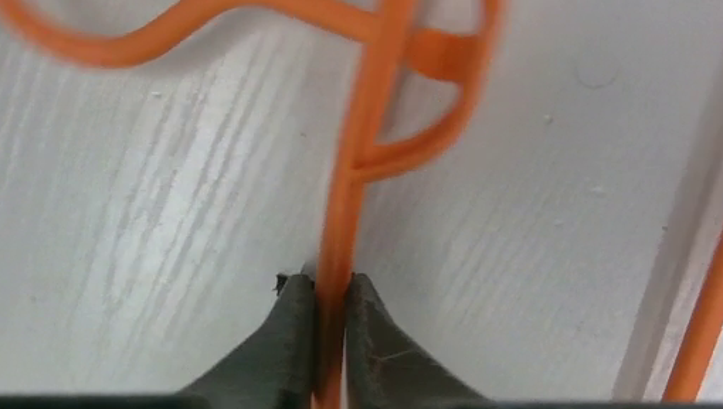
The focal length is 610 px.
Prompt: Please tell me the depth of the surface at [272, 67] as seen from the camera.
Response: Approx. 0.144 m

Prompt: Tell me the distance from the viewpoint to the surface at [301, 3].
Response: Approx. 0.137 m

Prompt: Depth-wise, the surface at [97, 389] or the surface at [292, 361]: which comes first?
Response: The surface at [292, 361]

Prompt: Estimate the true distance between the surface at [292, 361] and the surface at [272, 67].
Response: Approx. 0.078 m

Prompt: How far from the camera would you say the surface at [719, 133] is?
Response: Approx. 0.146 m

Prompt: What's the distance to the surface at [499, 31] from the camera position?
Response: Approx. 0.143 m

Prompt: Tell me the distance from the viewpoint to the surface at [338, 122].
Response: Approx. 0.146 m

